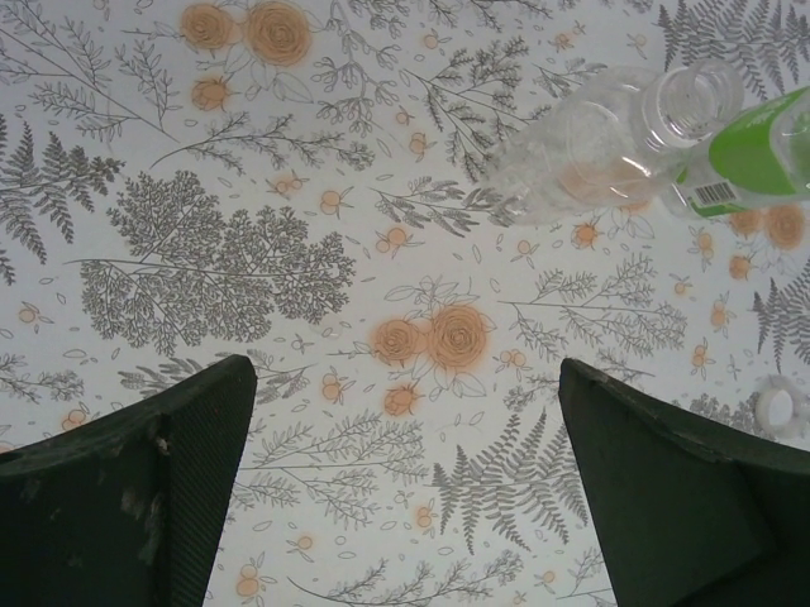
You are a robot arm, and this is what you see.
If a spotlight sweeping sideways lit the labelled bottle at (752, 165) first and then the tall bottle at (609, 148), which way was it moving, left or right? left
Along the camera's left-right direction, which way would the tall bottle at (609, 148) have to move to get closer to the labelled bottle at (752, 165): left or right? right
